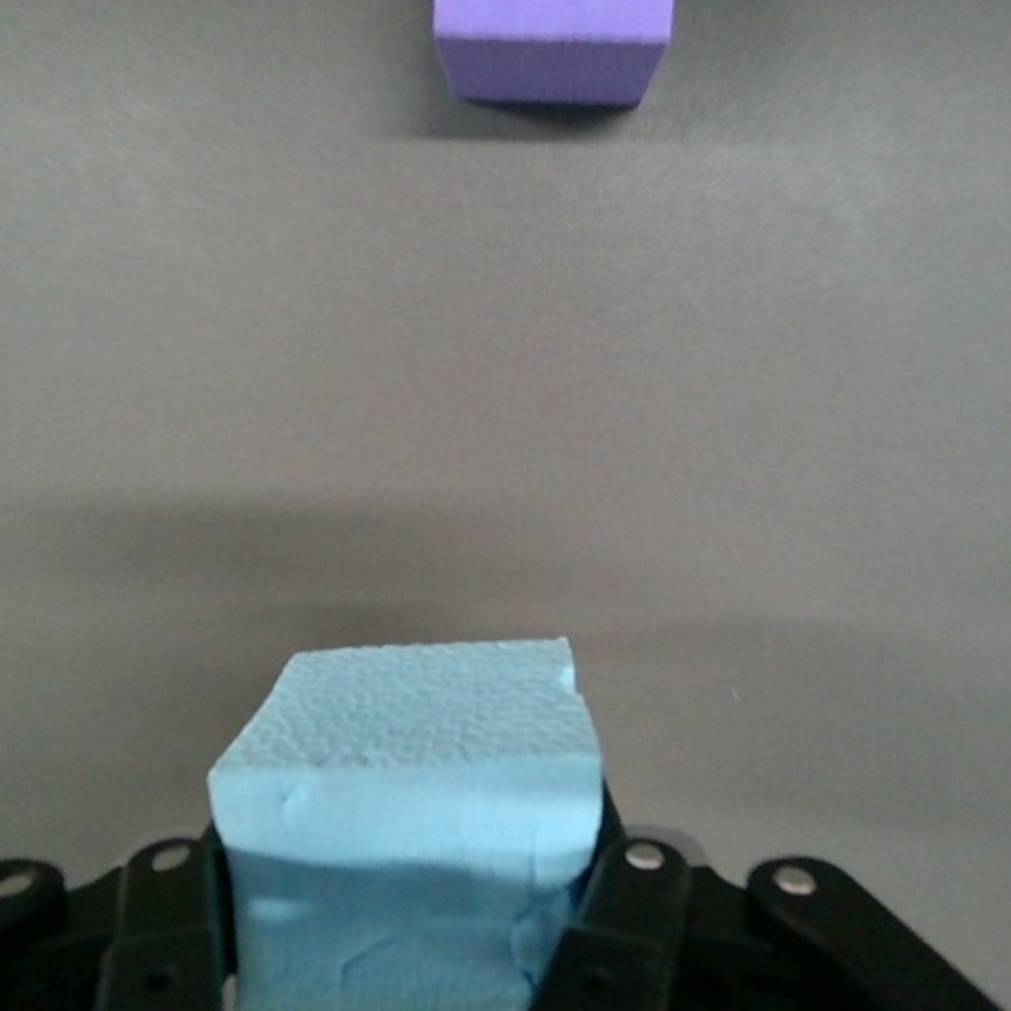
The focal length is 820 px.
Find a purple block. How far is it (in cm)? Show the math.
Position in the image: (508, 51)
Edges: (439, 52), (664, 52)
Size in the image = 664 - 439 = 225 px
Real size: about 6.2 cm
Depth = focal length * real size / size in the image = 820 * 6.2 / 225 = 22.6 cm
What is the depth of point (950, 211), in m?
0.262
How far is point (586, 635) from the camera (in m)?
0.301
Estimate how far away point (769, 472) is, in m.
0.284
